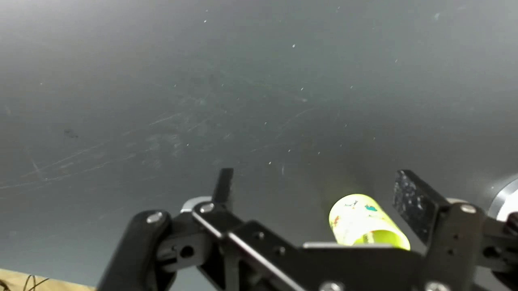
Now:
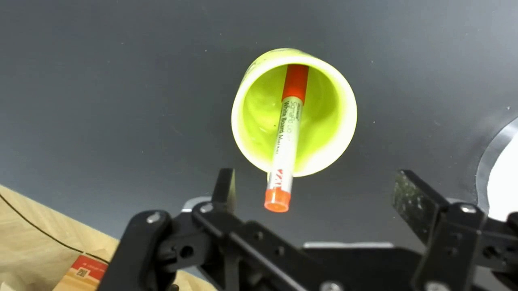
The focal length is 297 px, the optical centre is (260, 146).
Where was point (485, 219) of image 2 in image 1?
on the gripper
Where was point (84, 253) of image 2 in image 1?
out of view
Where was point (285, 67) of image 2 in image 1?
hidden
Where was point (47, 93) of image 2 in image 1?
hidden
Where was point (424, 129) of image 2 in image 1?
hidden
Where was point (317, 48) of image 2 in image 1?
[367, 190]
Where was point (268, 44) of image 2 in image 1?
[339, 195]
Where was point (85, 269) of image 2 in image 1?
out of view
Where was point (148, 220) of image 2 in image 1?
on the gripper
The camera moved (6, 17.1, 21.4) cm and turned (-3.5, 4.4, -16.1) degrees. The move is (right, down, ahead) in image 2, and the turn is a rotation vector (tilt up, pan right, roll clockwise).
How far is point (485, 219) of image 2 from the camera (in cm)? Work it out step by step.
Match in image 1: it moves with the camera, so can't triangulate
Estimated depth ≈ 11.2 cm
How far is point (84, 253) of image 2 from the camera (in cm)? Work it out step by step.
Match in image 1: out of view, so can't triangulate
Estimated depth ≈ 135.3 cm
